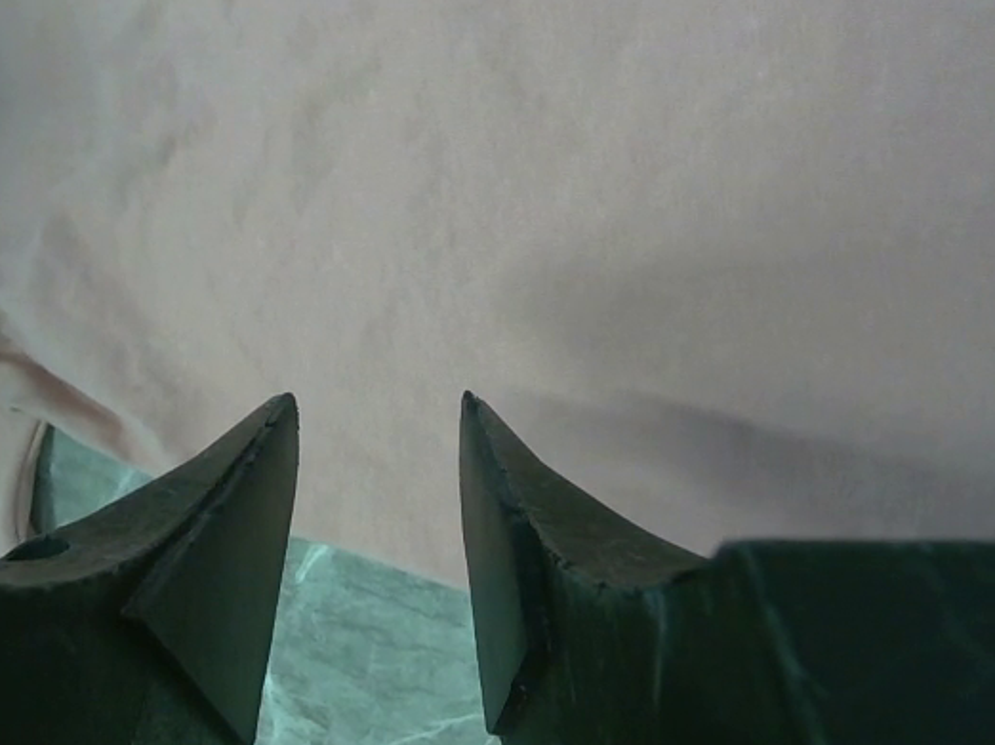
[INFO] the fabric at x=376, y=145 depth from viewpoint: 20.3 cm
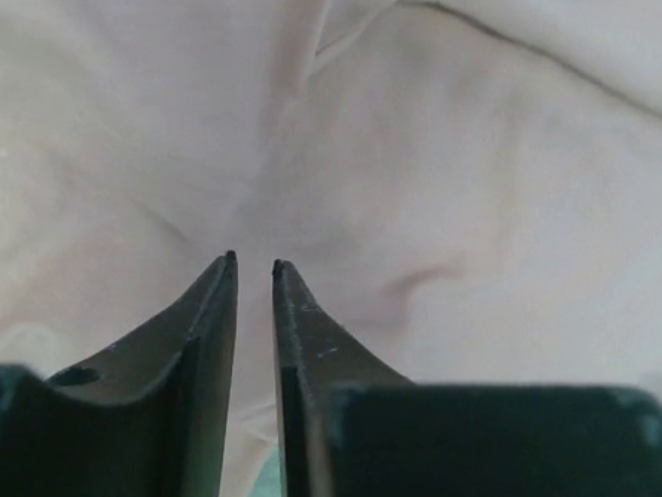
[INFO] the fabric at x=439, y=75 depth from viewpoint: 20.2 cm
